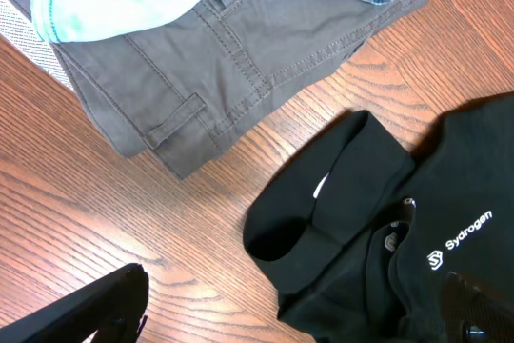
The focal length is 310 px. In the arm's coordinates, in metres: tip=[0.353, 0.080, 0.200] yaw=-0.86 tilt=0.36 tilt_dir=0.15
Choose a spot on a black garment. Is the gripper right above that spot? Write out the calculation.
Black garment: at (503, 182)
Going straight down, the gripper lands at: (252, 174)
Gap right in the image ≈ 0.275 m
Gap up in the image ≈ -0.013 m
Image right, in the arm's axes = (cos(yaw), sin(yaw)) = (cos(-0.86), sin(-0.86)) = (0.652, -0.758)
Image up, in the arm's axes = (-sin(yaw), cos(yaw)) = (0.758, 0.652)
Move = gap right × image right + gap up × image up = 0.275 × (0.652, -0.758) + (-0.013) × (0.758, 0.652) = (0.169, -0.217) m
Goal = tip + move = (0.353, 0.080) + (0.169, -0.217) = (0.522, -0.137) m
Length of the move = √(0.169² + (-0.217)²) = 0.275 m
Lined up (within 0.02 m)? 0.275 ≥ 0.02, so no
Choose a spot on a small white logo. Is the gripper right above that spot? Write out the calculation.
Small white logo: at (435, 257)
Going straight down, the gripper lands at: (252, 174)
Gap right in the image ≈ 0.198 m
Gap up in the image ≈ -0.095 m
Image right, in the arm's axes = (cos(yaw), sin(yaw)) = (cos(-0.86), sin(-0.86)) = (0.652, -0.758)
Image up, in the arm's axes = (-sin(yaw), cos(yaw)) = (0.758, 0.652)
Move = gap right × image right + gap up × image up = 0.198 × (0.652, -0.758) + (-0.095) × (0.758, 0.652) = (0.057, -0.212) m
Goal = tip + move = (0.353, 0.080) + (0.057, -0.212) = (0.410, -0.132) m
Length of the move = √(0.057² + (-0.212)²) = 0.220 m
Lined up (within 0.02 m)? 0.220 ≥ 0.02, so no
